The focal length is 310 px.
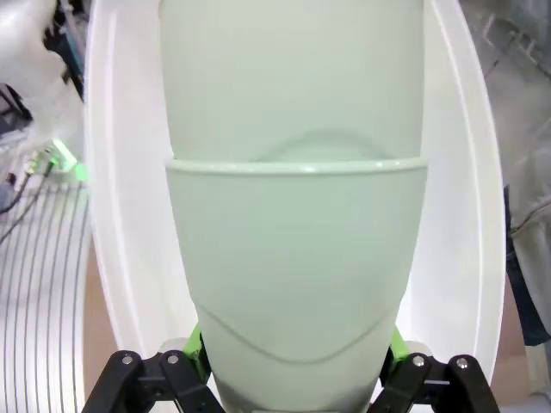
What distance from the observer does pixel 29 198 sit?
0.558 meters

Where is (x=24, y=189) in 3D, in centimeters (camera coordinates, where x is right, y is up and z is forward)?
(-58.8, 6.0, 55.9)

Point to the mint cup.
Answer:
(296,266)

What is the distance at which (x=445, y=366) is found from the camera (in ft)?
0.278

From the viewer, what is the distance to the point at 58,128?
1.721 feet

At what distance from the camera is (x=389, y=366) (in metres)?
0.097

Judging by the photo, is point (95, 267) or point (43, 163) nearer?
point (95, 267)

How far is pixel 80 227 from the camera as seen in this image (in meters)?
0.541

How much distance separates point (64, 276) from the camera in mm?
489

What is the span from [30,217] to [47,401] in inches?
15.53

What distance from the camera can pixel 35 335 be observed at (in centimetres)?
42.8

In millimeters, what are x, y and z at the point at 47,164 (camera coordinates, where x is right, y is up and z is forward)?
(-504, 113, 554)

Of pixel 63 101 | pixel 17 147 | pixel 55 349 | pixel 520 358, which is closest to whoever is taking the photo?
pixel 520 358

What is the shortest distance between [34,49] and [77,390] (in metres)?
0.584

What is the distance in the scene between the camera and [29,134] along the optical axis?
0.544 metres

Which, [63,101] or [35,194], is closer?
[63,101]

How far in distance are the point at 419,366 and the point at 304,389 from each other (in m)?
0.039

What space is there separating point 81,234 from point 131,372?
0.568 metres
